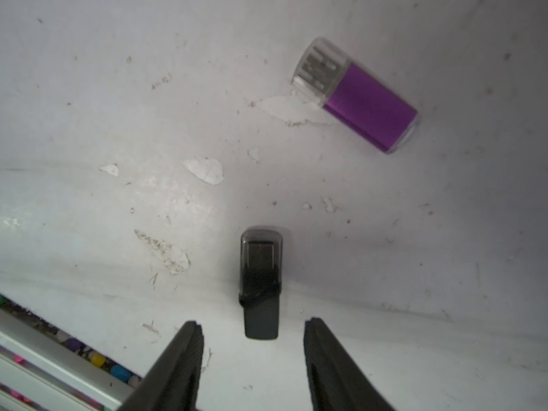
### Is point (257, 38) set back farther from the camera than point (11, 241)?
no

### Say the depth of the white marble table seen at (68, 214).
~4.1 inches

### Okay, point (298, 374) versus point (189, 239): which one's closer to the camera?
point (189, 239)

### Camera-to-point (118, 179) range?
~3.9 inches

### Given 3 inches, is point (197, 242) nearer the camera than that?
no

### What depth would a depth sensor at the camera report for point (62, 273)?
~4.5 inches

